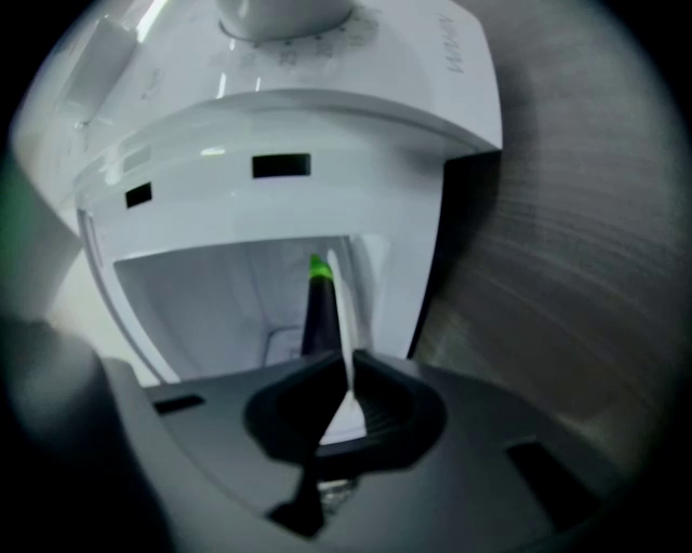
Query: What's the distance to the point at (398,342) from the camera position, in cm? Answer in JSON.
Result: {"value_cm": 12.4}
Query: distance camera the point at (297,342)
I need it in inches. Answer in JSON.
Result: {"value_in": 14.3}
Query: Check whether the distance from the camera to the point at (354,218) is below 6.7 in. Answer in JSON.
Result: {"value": true}
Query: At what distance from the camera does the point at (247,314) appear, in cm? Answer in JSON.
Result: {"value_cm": 29.5}
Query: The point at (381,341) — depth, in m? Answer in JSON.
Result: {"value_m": 0.119}
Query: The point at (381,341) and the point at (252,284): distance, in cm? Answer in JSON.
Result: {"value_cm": 30.8}
